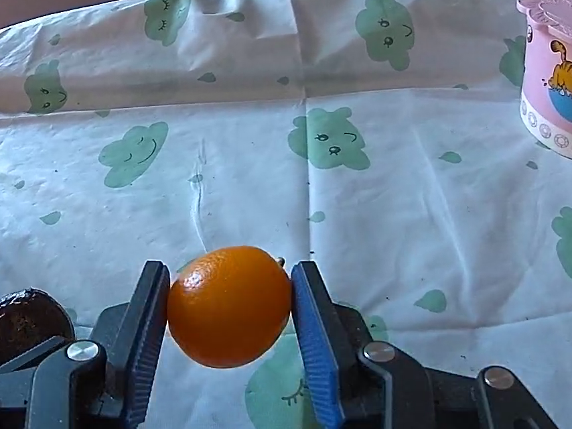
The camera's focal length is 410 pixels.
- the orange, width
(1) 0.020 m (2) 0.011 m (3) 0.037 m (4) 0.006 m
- 3
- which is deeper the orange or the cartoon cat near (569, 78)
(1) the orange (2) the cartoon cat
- 2
